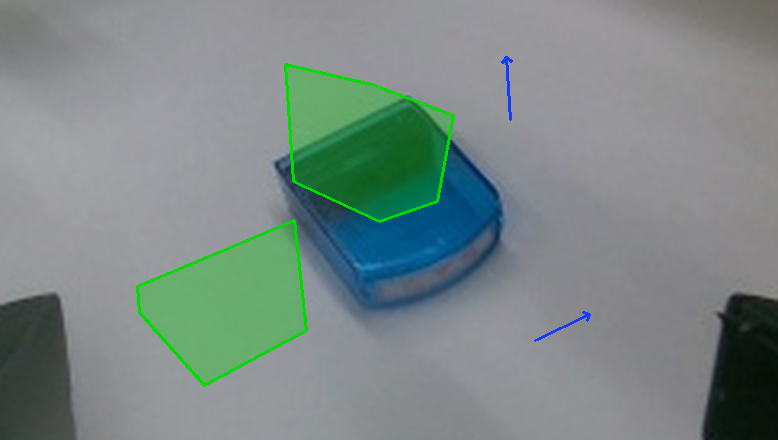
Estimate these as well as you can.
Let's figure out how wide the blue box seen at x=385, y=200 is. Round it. 5 centimetres
